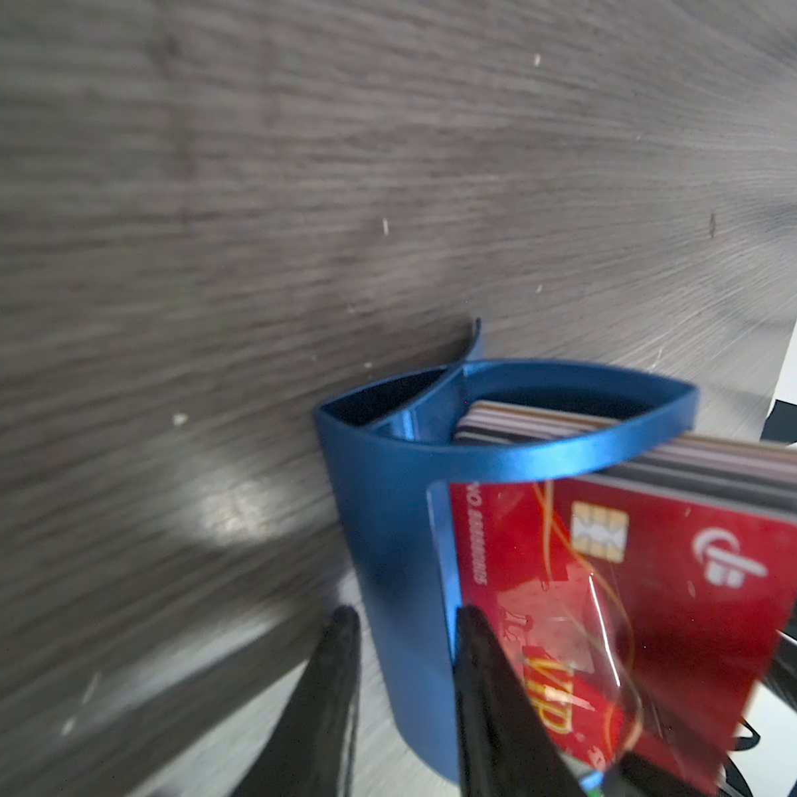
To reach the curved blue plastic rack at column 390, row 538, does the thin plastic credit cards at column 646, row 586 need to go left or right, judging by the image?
left

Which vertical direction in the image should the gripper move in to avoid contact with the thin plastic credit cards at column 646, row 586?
down

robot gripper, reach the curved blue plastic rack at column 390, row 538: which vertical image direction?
up

